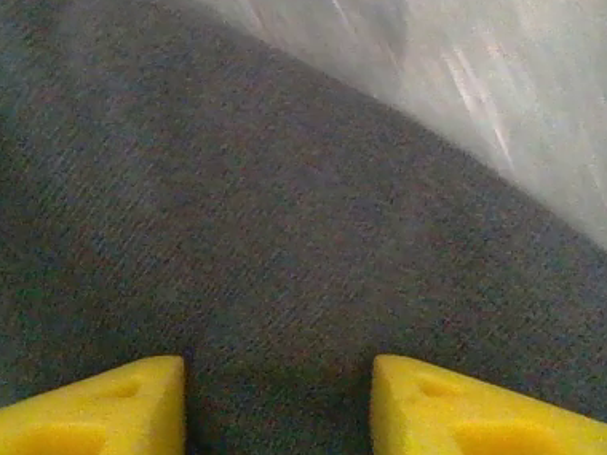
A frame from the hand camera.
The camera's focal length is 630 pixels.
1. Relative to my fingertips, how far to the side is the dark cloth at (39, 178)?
1.5 in left
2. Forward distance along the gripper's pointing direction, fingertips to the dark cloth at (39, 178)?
about 0.6 in
